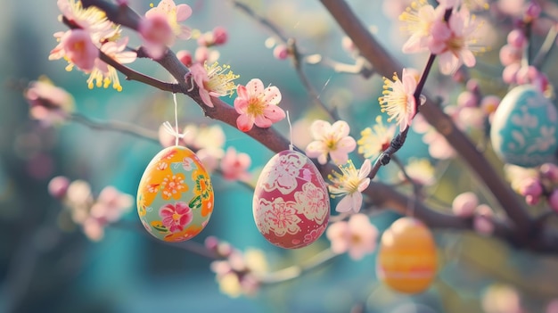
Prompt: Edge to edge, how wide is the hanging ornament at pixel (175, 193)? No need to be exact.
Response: roughly 4cm

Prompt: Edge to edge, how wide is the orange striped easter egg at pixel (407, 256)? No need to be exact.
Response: roughly 4cm

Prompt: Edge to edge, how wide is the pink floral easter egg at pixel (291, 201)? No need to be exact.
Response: roughly 4cm

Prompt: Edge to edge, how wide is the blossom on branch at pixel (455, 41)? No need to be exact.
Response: roughly 3cm

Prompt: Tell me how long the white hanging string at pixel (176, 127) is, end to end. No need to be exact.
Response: roughly 3cm

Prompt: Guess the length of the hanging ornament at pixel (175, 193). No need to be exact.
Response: roughly 8cm

